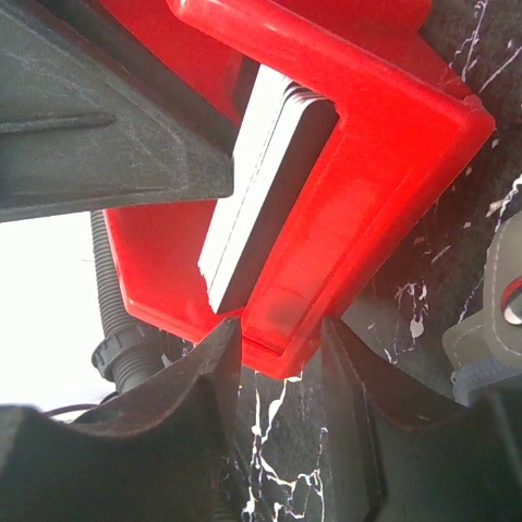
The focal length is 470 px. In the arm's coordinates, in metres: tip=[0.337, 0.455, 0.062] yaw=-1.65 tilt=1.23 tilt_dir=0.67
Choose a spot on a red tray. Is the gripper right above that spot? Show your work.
Red tray: pixel (344, 44)
Spot straight below the gripper: (280, 326)
Gap right in the image ≈ 0.051 m
Gap up in the image ≈ 0.068 m
Image right, in the arm's axes = (cos(yaw), sin(yaw)) = (cos(-1.65), sin(-1.65)) = (-0.079, -0.997)
Image up, in the arm's axes = (-sin(yaw), cos(yaw)) = (0.997, -0.079)
Move = gap right · image right + gap up · image up = 0.051 · (-0.079, -0.997) + 0.068 · (0.997, -0.079) = (0.064, -0.056) m
Target = tip + move = (0.337, 0.455) + (0.064, -0.056) = (0.401, 0.399) m
Distance to move = √(0.064² + (-0.056)²) = 0.085 m
Lined up (within 0.02 m)? 0.085 ≥ 0.02, so no
